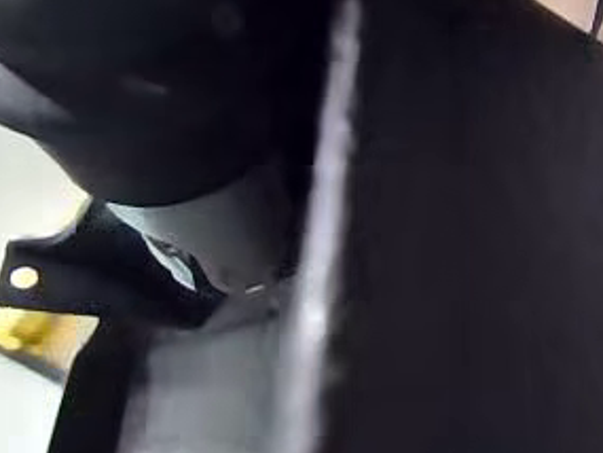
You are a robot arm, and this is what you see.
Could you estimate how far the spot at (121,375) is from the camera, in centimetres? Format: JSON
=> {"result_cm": 20.9}
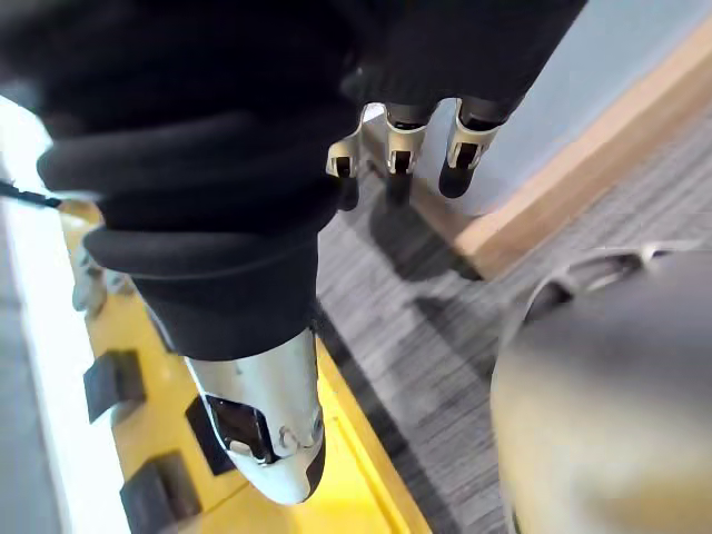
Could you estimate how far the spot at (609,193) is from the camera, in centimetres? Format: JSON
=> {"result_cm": 49.2}
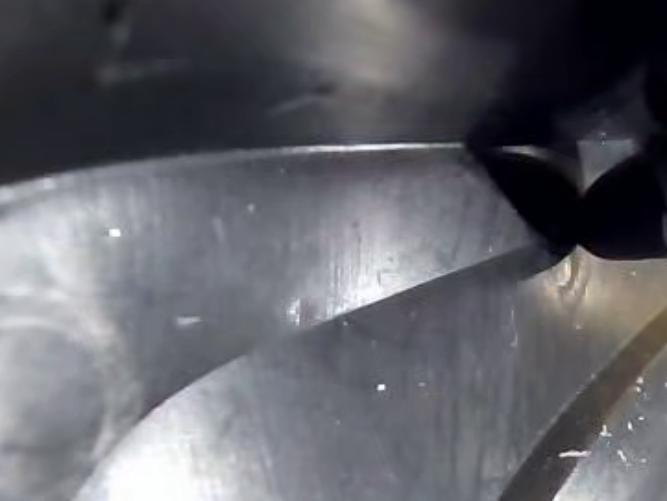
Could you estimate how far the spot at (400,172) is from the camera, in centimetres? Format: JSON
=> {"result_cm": 9.2}
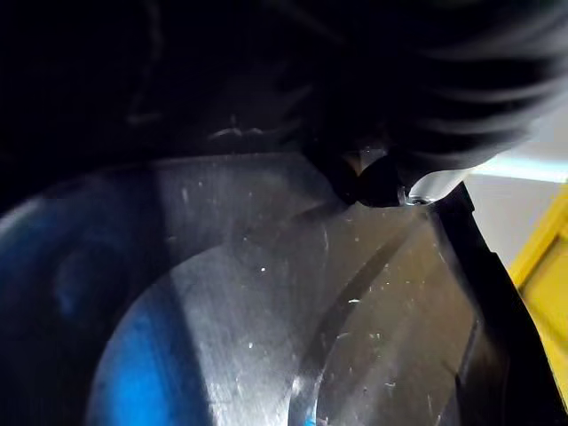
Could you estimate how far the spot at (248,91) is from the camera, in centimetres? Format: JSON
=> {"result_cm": 7.7}
